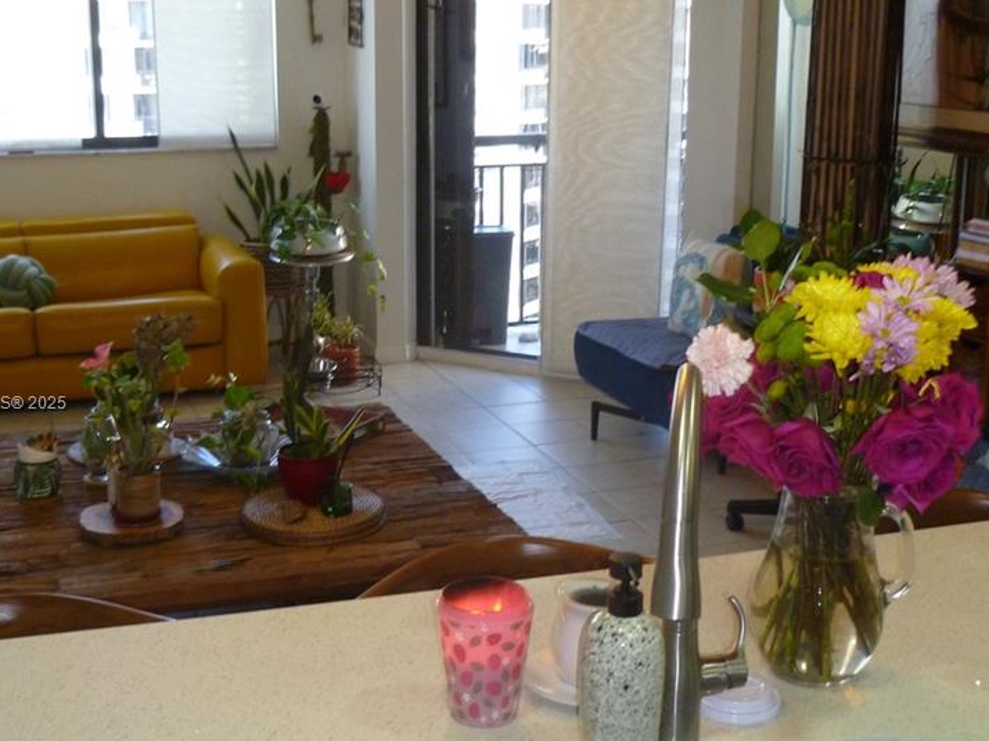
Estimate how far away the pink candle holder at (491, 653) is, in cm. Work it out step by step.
Edge pixels: (483, 580), (493, 728)
True size ≈ 14.2 cm
Apparent size = √((493 - 483)² + (728 - 580)²) = 148 px
Focal length ≈ 1350 px
Distance from the camera = focal length × true size / apparent size = 1350 × 14.2 / 148 = 129.5 cm
